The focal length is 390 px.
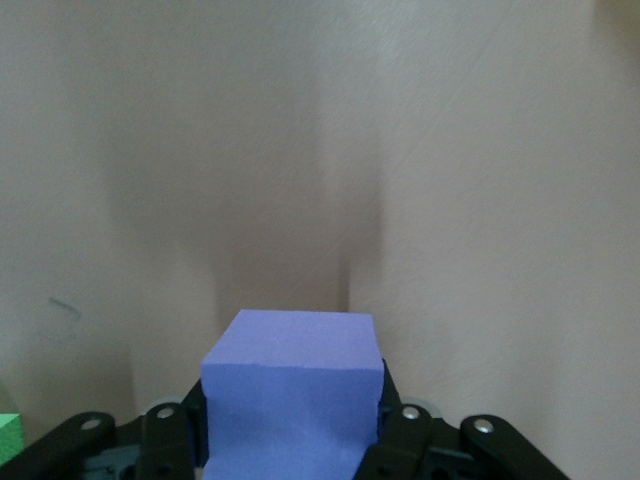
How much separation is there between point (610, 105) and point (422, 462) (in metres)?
0.206

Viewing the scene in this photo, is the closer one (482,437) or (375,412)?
(482,437)

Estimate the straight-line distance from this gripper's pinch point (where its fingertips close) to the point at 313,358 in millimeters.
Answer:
46

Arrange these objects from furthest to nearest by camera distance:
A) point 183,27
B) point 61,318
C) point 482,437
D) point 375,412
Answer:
1. point 61,318
2. point 183,27
3. point 375,412
4. point 482,437

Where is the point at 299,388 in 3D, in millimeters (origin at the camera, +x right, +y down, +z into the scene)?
(-7, 45, 121)

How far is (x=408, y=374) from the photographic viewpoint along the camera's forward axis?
0.723 feet

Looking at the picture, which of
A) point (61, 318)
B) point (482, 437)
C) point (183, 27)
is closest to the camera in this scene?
point (482, 437)

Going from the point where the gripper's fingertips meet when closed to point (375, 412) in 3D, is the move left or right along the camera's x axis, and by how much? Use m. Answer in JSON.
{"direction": "right", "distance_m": 0.027}

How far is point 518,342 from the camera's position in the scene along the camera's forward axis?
0.711ft

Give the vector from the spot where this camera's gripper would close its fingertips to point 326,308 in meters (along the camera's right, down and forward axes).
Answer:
(0.012, -0.026, 0.052)

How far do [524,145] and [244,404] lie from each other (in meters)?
0.185

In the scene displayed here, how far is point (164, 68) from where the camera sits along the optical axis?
20.1cm

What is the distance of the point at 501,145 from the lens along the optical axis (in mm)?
203

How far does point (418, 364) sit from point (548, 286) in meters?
0.084

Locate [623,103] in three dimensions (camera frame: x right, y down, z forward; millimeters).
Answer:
(155, -73, 199)

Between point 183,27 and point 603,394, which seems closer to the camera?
point 183,27

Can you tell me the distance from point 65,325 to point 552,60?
30.1 centimetres

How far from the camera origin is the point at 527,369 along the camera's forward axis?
21.9 centimetres

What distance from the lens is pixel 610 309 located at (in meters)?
0.213

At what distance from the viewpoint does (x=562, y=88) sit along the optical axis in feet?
0.651

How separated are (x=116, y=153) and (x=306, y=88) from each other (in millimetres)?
107

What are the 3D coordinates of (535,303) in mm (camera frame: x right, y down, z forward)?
(118, 33, 214)

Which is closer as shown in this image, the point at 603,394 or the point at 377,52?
the point at 377,52

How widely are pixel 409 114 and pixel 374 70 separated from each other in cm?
2.9

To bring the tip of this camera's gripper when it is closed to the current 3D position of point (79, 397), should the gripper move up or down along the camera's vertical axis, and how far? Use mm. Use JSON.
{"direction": "down", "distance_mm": 28}

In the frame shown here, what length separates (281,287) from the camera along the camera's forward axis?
21.5cm

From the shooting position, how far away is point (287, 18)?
7.73 inches
